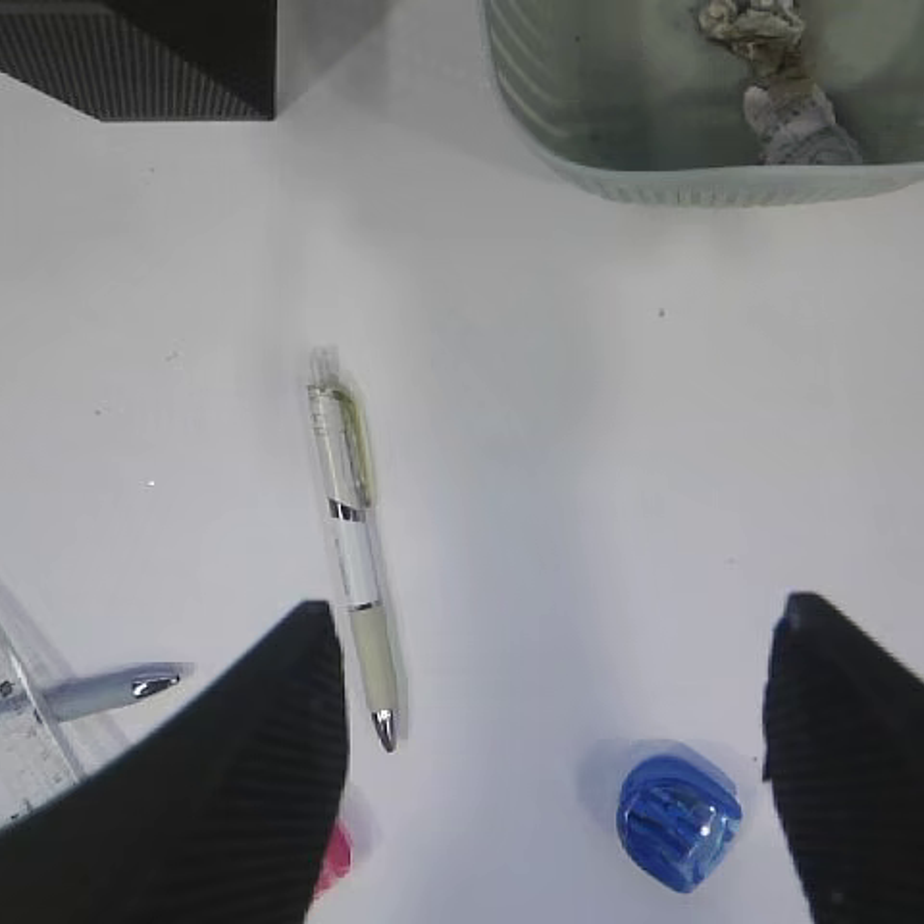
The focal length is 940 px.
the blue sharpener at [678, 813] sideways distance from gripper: 0.047 m right
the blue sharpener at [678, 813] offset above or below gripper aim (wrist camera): 0.185 m down
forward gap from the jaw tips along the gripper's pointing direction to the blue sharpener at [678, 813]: 0.142 m
